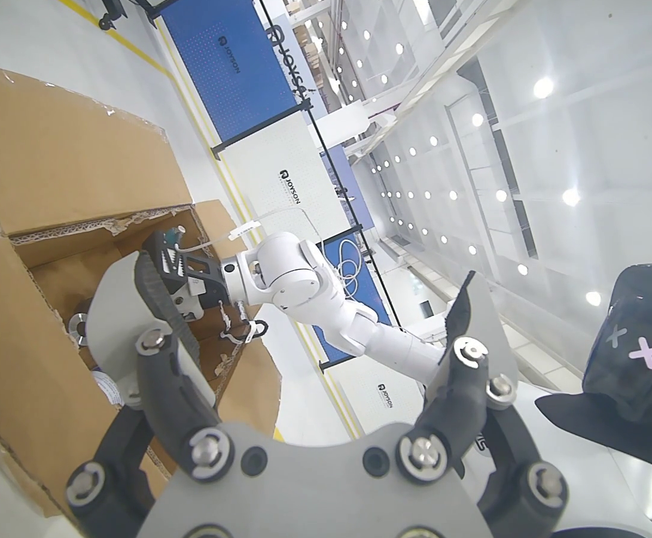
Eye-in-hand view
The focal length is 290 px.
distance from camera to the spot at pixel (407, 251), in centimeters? ~739.0 centimeters
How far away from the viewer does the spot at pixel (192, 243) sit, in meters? ~0.465 meters
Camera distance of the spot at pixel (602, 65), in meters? ~3.159 meters
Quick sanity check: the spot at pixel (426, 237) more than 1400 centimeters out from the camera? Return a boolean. false
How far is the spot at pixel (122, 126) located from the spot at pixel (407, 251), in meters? ~7.456 meters
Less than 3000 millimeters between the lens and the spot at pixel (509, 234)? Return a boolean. false
